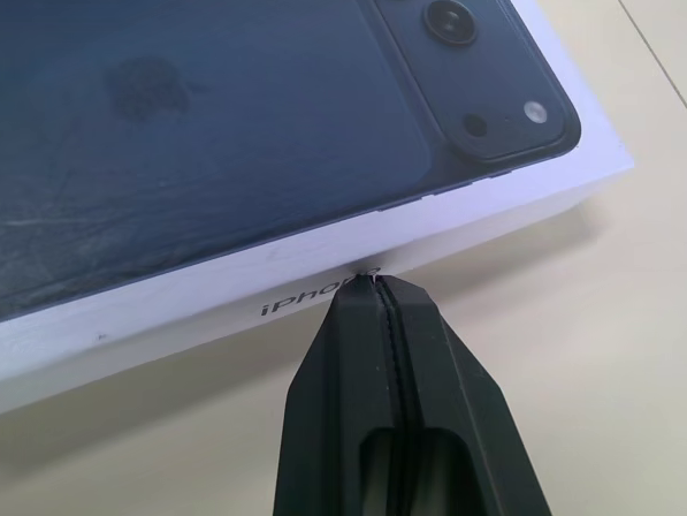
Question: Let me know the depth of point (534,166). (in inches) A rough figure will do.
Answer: Approximately 4in

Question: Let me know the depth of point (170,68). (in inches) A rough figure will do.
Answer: Approximately 4in

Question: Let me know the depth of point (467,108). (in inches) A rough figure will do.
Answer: Approximately 4in

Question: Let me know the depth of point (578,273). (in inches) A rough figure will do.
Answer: Approximately 6in

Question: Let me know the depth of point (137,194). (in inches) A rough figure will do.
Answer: Approximately 3in

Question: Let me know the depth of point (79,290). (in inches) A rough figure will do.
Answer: Approximately 3in

